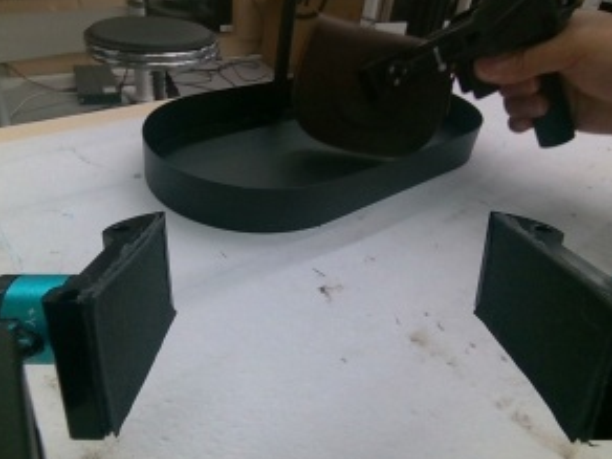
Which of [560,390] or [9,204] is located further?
[9,204]

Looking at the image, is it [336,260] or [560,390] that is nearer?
[560,390]

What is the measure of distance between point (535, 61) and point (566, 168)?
0.511ft

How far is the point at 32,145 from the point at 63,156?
0.03m

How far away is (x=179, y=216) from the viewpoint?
0.27 meters

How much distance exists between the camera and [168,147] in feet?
1.06

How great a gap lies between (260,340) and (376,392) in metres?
0.05

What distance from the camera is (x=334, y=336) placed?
0.20m

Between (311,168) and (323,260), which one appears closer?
(323,260)

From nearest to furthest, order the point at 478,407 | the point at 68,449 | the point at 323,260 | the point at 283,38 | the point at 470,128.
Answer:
the point at 68,449, the point at 478,407, the point at 323,260, the point at 283,38, the point at 470,128

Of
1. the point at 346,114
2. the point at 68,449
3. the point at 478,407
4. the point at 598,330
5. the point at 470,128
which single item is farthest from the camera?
the point at 470,128

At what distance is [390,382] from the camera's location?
0.616 ft

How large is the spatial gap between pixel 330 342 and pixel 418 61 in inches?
7.73

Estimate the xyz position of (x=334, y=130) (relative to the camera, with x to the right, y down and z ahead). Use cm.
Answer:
(2.0, -7.1, 33.1)

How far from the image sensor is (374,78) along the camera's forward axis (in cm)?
30.7

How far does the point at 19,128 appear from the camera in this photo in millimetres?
334

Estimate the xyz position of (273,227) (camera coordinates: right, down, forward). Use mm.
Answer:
(-19, -1, 262)

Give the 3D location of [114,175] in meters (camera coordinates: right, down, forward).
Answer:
(-0.127, -0.036, 0.294)

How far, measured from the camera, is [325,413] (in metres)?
0.17

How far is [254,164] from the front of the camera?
33.1 cm

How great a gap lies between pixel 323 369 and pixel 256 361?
1.11 inches

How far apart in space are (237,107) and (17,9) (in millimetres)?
1485

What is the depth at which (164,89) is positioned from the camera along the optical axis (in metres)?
1.13
